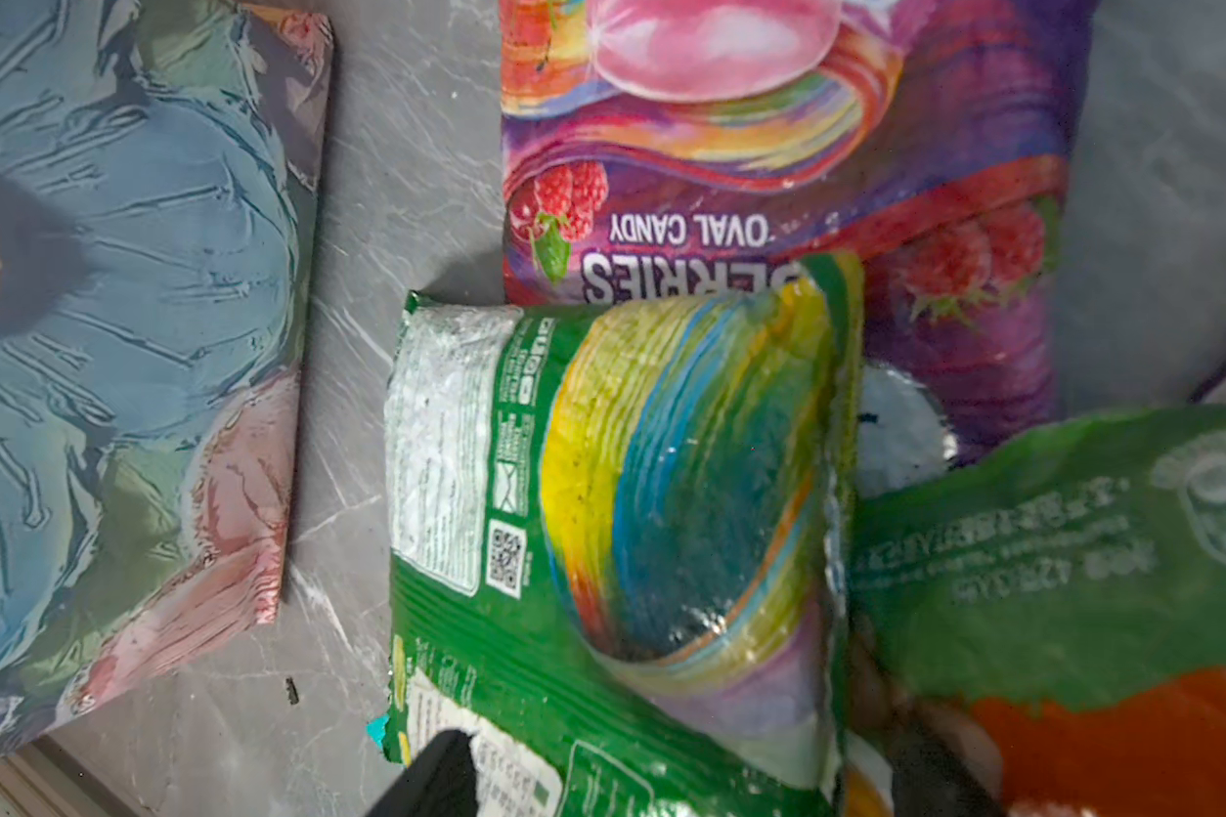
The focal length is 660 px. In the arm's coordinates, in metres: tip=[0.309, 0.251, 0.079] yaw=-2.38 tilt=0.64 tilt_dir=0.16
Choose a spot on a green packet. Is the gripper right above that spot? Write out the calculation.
Green packet: pixel (622, 468)
Where the gripper would land: (694, 739)
Offset right in the picture ~ -0.015 m
Offset up in the picture ~ 0.036 m
Picture right, in the arm's axes = (cos(yaw), sin(yaw)) = (cos(-2.38), sin(-2.38)) = (-0.724, -0.690)
Picture up, in the arm's axes = (-sin(yaw), cos(yaw)) = (0.690, -0.724)
Move = offset right * picture right + offset up * picture up = -0.015 * (-0.724, -0.690) + 0.036 * (0.690, -0.724) = (0.036, -0.016) m
Goal = tip + move = (0.309, 0.251) + (0.036, -0.016) = (0.345, 0.235) m
Length of the move = sqrt(0.036**2 + (-0.016)**2) = 0.039 m
Lined up (within 0.02 m)? 0.039 >= 0.02, so no
